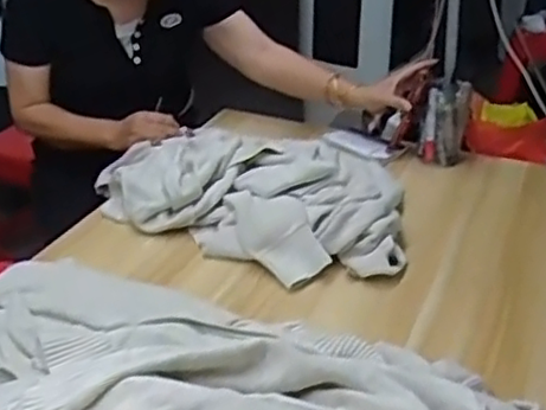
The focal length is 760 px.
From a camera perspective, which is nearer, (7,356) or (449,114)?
(7,356)

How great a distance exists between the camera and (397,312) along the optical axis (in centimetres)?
108.7

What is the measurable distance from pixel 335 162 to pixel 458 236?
0.246 m

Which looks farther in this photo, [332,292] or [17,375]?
[332,292]

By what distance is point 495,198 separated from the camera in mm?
1333

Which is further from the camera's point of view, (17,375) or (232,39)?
(232,39)

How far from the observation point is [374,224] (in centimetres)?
115.0

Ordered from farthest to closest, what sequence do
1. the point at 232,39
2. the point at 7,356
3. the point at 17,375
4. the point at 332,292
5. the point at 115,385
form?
1. the point at 232,39
2. the point at 332,292
3. the point at 7,356
4. the point at 17,375
5. the point at 115,385

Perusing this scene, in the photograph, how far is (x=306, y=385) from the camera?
0.686 m

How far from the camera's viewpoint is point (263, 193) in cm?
122.4

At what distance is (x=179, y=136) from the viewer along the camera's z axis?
1.414 m

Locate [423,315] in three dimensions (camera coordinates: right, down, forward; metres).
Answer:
(0.216, 0.159, 1.093)

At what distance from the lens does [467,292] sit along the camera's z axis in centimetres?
114.8

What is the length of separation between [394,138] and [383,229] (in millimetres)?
388

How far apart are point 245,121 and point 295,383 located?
989mm

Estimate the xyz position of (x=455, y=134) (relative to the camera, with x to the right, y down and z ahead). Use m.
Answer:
(0.337, -0.130, 1.411)

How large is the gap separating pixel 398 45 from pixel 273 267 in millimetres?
1667

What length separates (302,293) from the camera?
110.3 centimetres

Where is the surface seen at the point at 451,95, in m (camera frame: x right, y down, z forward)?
(0.326, -0.199, 1.388)

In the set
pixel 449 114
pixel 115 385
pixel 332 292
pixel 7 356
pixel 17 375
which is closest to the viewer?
pixel 115 385

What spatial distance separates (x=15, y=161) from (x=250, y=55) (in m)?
0.728

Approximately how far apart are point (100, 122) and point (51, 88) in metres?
0.125

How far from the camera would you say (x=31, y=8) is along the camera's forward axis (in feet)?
4.778
